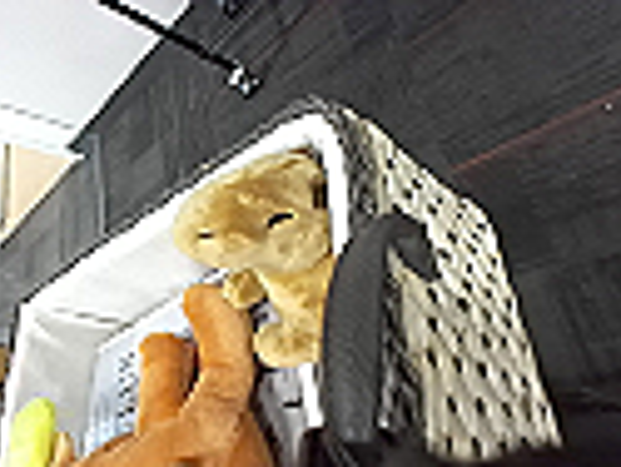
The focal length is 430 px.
Question: does point <404, 111> exceed 200 centimeters in distance from the camera
(Y/N)
Answer: N.

Question: Quick one: depth of point <598, 27>, in cm?
Answer: 78.5 centimeters.

Question: Estimate how far point <141, 42> lies from point <226, 91> in the physical scene. Measure in cm.
Answer: 49.6 centimeters.

Question: Which of point <126, 385> and point <370, 91> is at the front, depth-wise?
Answer: Point <126, 385>.

Question: Does point <141, 42> appear closer to the camera than point <310, 86> in this picture? (Y/N)
Answer: N.

Question: Where along the depth axis is point <226, 91>, counting from the camera, in cm?
Answer: 145.8 centimeters.

